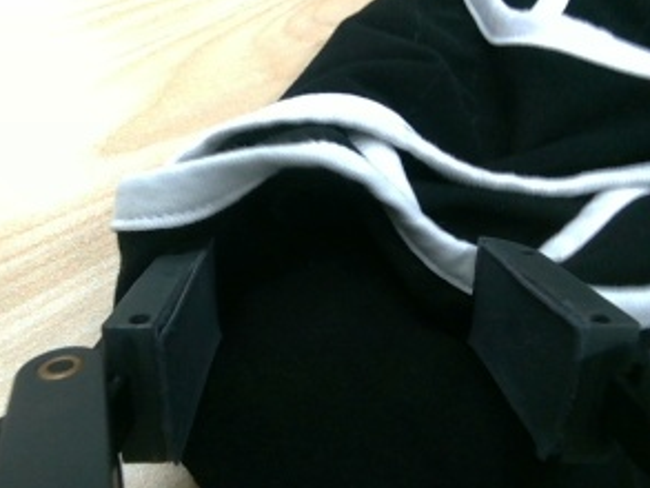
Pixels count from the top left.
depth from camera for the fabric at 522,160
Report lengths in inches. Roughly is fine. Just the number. 6
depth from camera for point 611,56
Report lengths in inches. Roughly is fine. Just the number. 7
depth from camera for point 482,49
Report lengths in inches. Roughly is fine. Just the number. 7
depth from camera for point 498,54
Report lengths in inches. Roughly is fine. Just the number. 7
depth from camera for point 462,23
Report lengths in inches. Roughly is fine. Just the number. 7
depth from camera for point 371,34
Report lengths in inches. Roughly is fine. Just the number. 7
